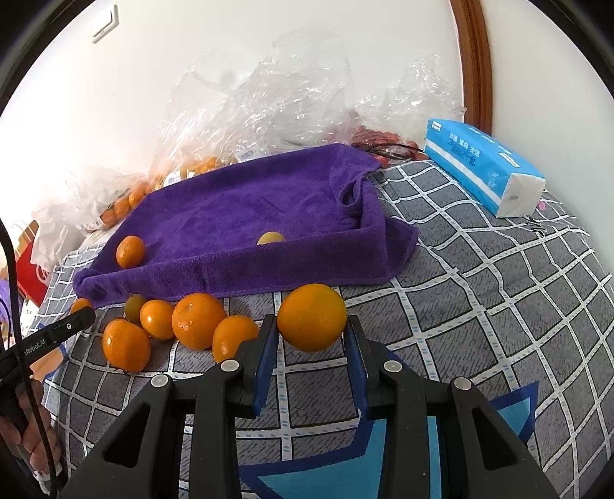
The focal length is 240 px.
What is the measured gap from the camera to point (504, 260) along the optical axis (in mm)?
141

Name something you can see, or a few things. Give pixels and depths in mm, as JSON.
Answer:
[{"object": "towel", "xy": [250, 215], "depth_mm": 257}, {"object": "blue tissue pack", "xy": [484, 165], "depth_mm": 179}]

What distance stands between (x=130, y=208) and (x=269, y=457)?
20.18 inches

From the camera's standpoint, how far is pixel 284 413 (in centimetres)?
11.0

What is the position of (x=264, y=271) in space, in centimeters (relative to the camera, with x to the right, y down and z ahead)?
(-3.3, 0.7, 16.5)

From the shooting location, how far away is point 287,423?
106 millimetres

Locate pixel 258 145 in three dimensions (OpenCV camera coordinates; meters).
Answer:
(-0.080, -0.175, 0.322)

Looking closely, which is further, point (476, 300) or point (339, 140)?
point (339, 140)

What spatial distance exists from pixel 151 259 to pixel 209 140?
0.25m

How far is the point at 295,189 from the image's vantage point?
0.28 metres

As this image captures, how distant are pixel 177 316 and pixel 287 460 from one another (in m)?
0.11

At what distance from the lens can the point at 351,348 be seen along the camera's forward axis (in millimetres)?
95

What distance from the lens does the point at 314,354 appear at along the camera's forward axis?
13.5 centimetres

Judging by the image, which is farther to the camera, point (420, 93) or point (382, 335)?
point (420, 93)

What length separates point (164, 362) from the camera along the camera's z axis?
0.14 metres

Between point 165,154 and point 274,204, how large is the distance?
29.0 centimetres

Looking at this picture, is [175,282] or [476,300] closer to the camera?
[476,300]

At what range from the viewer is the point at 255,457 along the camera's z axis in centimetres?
9.0
